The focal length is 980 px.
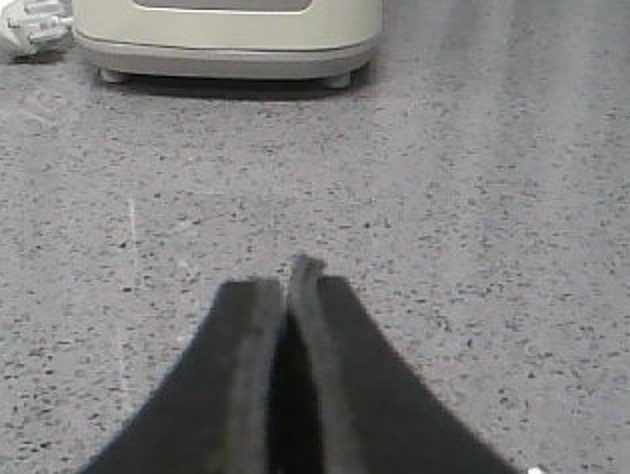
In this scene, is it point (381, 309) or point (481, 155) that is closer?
point (381, 309)

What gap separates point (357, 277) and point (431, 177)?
8.3 centimetres

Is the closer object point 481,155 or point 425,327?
point 425,327

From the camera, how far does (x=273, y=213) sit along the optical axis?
1.146 feet

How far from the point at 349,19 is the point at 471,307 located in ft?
0.593

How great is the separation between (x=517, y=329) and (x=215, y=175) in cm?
13.8

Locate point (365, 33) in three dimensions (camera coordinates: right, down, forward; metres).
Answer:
(0.023, -0.093, 0.444)

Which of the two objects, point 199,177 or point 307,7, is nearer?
point 199,177

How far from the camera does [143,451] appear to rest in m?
0.082

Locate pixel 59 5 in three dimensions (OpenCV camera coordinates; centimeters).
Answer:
(-12.8, -11.6, 47.8)

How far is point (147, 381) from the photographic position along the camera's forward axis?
26.4 centimetres

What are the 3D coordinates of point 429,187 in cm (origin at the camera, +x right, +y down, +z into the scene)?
(4.3, -1.9, 37.3)

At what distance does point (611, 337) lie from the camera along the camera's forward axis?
28.8 cm

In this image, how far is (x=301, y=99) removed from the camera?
45.3cm

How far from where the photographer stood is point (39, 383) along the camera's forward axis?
261 mm

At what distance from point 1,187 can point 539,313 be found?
0.197 m

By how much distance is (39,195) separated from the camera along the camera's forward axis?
0.358 meters

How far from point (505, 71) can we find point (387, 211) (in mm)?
177

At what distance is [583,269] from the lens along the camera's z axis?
1.057ft

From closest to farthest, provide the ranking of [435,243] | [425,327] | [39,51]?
[425,327], [435,243], [39,51]

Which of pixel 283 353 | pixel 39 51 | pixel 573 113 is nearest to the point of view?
pixel 283 353

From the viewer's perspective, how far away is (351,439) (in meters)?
0.084
